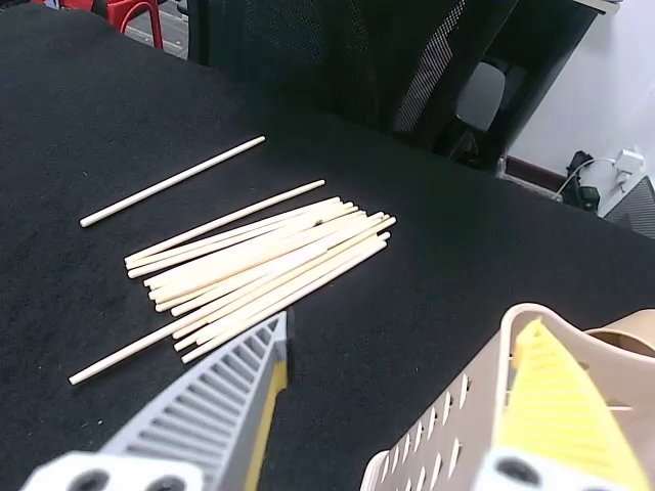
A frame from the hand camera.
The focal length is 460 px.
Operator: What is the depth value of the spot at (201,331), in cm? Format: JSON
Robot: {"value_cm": 32.7}
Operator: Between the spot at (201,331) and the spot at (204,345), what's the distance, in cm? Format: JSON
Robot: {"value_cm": 1.1}
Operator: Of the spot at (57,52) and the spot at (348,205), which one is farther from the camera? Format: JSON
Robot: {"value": "spot at (57,52)"}
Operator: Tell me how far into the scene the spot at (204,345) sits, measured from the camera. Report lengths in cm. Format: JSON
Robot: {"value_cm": 32.1}
